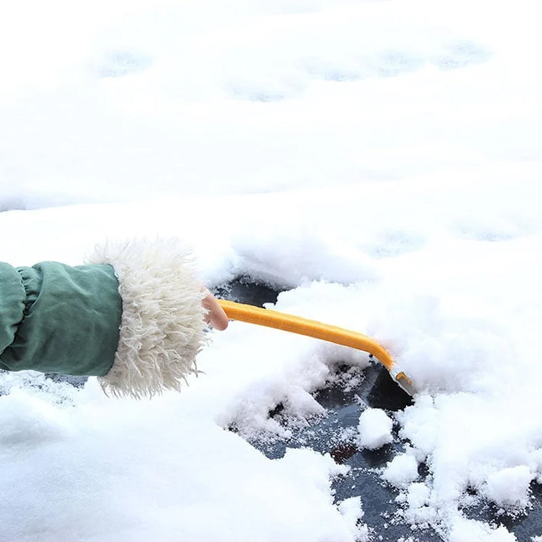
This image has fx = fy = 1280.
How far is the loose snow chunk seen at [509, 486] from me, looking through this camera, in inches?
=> 53.9
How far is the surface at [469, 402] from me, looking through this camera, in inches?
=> 57.3
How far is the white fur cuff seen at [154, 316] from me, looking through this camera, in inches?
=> 50.4
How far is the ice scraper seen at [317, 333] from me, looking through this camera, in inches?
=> 58.5
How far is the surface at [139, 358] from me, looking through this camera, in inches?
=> 50.1
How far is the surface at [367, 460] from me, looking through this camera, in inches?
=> 56.4
